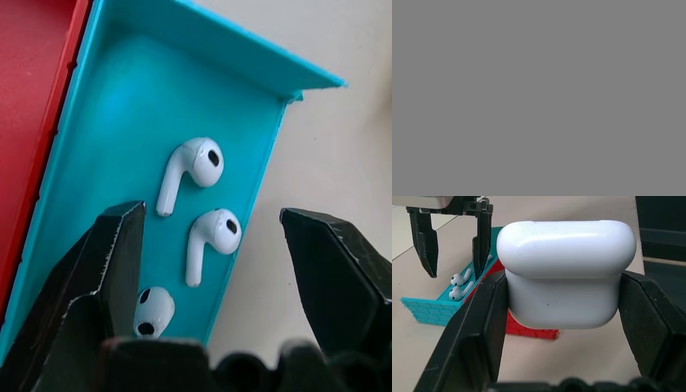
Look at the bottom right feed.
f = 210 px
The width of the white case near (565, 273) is 0.047 meters.
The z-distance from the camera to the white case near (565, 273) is 0.072 meters.
